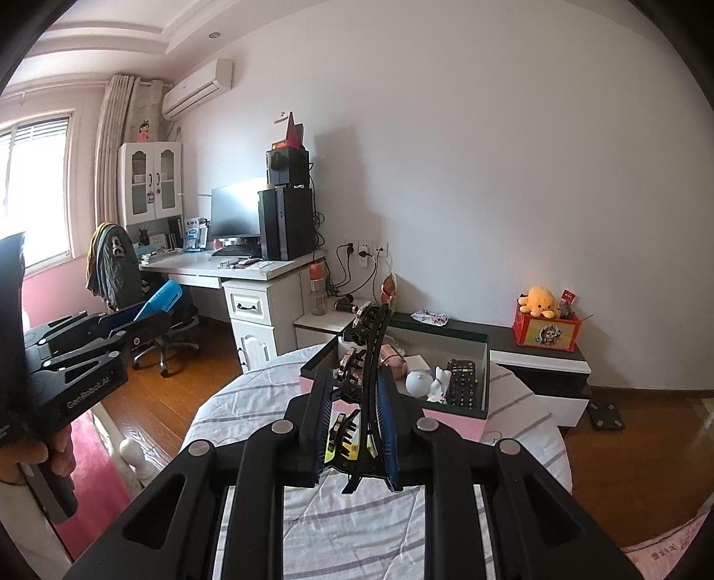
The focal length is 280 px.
For this image, determine the depth of the surface at (524, 278). Use a full sentence. The surface at (524, 278) has a depth from the camera of 121 cm.
Estimate the distance between the camera and the surface at (324, 214). Use a full sentence. The camera sees the surface at (324, 214) at a depth of 153 cm.
camera to the surface at (338, 209) distance pls
Use a full sentence. The distance from the camera to the surface at (338, 209) comes out to 149 cm.
Could you estimate how far the surface at (502, 278) is from the camera? Use a full sentence. From the lens, the surface at (502, 278) is about 125 cm away.
Estimate the distance between the camera and the surface at (524, 267). Use a full sentence. The surface at (524, 267) sits 119 cm from the camera.
Range to the surface at (201, 332)? Use a full sentence. Looking through the camera, the surface at (201, 332) is about 216 cm away.
Say the depth of the surface at (252, 407). Use a full sentence. Measured from the camera, the surface at (252, 407) is 39 cm away.
